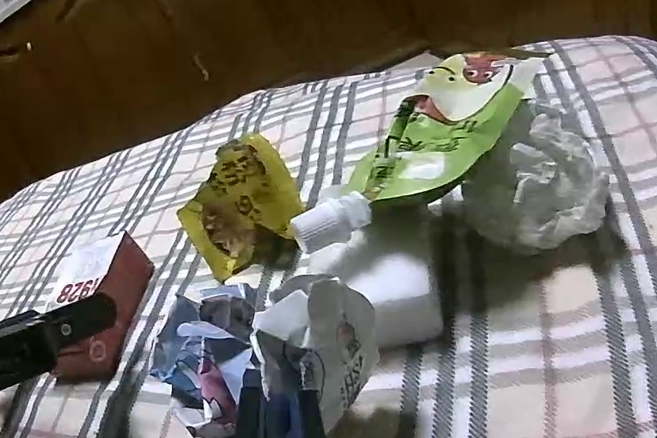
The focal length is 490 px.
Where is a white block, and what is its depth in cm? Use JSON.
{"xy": [389, 287], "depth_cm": 17.2}
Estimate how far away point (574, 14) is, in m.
0.706
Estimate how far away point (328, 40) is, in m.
1.376
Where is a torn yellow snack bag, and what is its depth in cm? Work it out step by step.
Location: (242, 200)
Edges: (188, 238), (289, 173)
Size in pixels = √((289 - 188)² + (238 - 173)²) = 120 px
Real size ≈ 6.5 cm
Distance from the camera = focal length · real size / size in pixels = 490 · 6.5 / 120 = 26.5 cm
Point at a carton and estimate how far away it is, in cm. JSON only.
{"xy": [126, 288], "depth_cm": 27.5}
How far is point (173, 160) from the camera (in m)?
0.413
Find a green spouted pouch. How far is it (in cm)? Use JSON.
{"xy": [444, 136], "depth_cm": 17.3}
